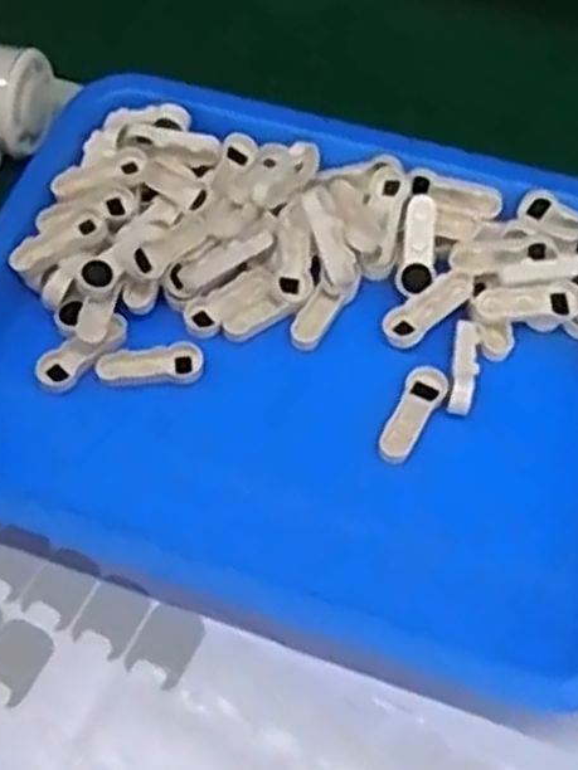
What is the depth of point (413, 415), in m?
0.455
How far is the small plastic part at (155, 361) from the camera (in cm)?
48.2
